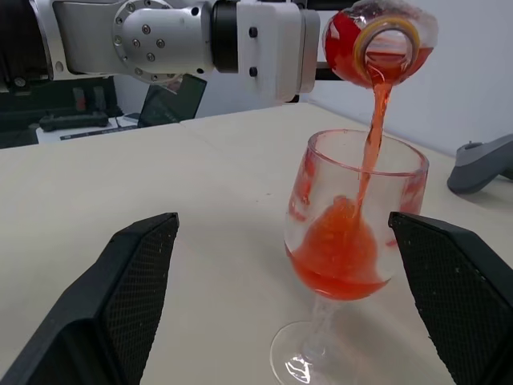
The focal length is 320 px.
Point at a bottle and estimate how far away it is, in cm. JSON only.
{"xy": [378, 40], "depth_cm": 16.8}
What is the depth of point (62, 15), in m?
0.212
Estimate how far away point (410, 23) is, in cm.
16.3
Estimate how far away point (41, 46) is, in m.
0.210
